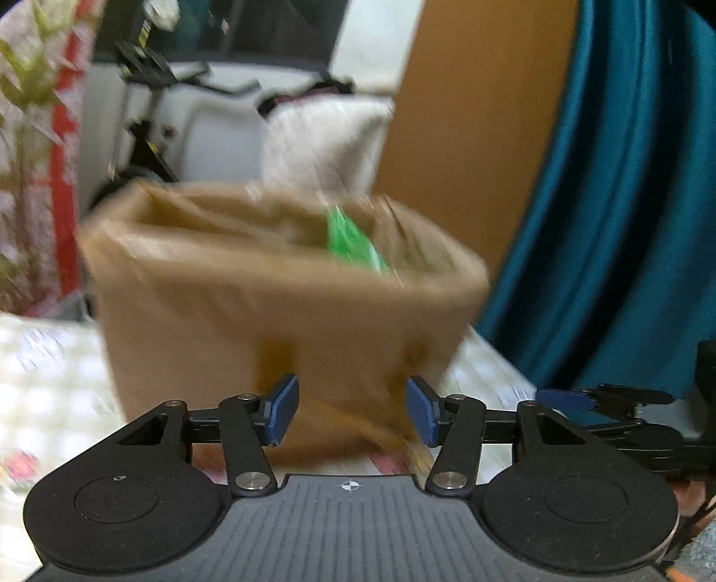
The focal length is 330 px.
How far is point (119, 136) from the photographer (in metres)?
1.027

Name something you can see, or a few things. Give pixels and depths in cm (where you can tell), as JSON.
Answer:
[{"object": "orange-brown panel", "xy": [474, 112], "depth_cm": 48.9}, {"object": "green snack packet", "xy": [351, 239]}, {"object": "teal curtain", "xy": [627, 201], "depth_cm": 42.0}, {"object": "open brown cardboard box", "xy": [278, 305]}]

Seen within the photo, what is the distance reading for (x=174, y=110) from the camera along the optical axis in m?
1.037

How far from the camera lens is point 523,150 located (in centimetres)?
49.1

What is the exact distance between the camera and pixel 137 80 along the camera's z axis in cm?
71.4

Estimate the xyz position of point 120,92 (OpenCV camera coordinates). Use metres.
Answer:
(-0.944, -0.846, 0.936)

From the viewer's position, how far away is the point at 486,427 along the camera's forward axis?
0.086m

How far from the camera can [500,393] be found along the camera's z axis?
504 mm

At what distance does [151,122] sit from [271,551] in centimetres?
120.7

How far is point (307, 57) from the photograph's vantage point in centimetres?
97.7

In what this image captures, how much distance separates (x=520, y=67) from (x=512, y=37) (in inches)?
2.50

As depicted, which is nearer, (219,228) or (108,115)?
(219,228)

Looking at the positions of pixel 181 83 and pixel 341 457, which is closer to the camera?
pixel 341 457

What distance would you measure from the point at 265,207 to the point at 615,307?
1.911 ft

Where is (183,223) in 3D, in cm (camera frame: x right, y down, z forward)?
(-17.0, -7.6, 30.9)

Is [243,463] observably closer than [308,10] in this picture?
Yes

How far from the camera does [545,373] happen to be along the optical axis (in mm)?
571

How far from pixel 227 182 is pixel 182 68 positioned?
565 mm
